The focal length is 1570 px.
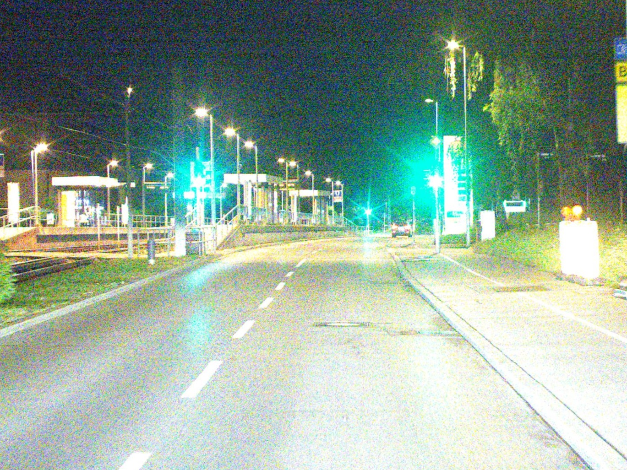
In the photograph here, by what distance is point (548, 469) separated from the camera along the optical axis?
9.65 m

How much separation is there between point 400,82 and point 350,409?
214 feet

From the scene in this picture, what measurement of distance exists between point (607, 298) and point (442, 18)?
49115mm

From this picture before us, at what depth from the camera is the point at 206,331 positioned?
2065 centimetres

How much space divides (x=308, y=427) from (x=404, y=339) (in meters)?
8.17

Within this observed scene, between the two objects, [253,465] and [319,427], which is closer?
[253,465]

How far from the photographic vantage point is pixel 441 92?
76331mm

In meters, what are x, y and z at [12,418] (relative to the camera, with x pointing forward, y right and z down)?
(11.89, -2.27, 1.38)

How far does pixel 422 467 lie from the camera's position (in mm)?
9711

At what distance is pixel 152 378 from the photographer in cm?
1498

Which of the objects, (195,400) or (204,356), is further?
(204,356)

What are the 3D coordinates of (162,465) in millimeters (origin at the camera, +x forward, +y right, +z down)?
(9801, -937, 1428)

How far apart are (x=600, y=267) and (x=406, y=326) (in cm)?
821

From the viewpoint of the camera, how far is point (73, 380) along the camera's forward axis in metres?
14.5

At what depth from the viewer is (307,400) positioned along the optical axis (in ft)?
43.2

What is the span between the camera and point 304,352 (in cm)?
1782

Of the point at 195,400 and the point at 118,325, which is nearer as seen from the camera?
the point at 195,400

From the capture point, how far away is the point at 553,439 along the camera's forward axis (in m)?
11.0

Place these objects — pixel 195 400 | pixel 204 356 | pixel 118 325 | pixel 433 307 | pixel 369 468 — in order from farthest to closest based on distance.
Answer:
pixel 433 307, pixel 118 325, pixel 204 356, pixel 195 400, pixel 369 468

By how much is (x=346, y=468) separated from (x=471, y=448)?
4.16 ft

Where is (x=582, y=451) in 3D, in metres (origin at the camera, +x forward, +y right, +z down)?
(10.06, 1.73, 1.39)

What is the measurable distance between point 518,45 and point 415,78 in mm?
15775

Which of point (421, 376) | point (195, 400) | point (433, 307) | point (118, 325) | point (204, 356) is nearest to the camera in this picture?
point (195, 400)
